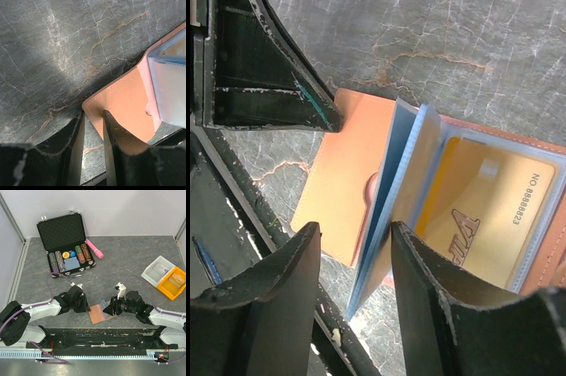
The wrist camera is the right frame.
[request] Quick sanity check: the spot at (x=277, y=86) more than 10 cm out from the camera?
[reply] yes
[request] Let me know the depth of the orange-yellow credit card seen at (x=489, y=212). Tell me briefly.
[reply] Depth: 16.7 cm.
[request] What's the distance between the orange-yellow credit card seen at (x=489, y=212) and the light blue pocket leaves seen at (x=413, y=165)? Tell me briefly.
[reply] About 5.1 cm apart.
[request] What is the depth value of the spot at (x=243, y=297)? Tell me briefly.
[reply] 6.6 cm.
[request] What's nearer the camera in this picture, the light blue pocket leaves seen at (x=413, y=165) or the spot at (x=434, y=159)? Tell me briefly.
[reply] The light blue pocket leaves seen at (x=413, y=165) is the nearer one.
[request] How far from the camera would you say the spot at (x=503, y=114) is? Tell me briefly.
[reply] 17.6 cm or so.
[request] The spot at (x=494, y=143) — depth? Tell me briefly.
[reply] I'd estimate 17.0 cm.
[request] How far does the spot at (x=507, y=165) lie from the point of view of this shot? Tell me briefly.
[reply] Roughly 16.5 cm.
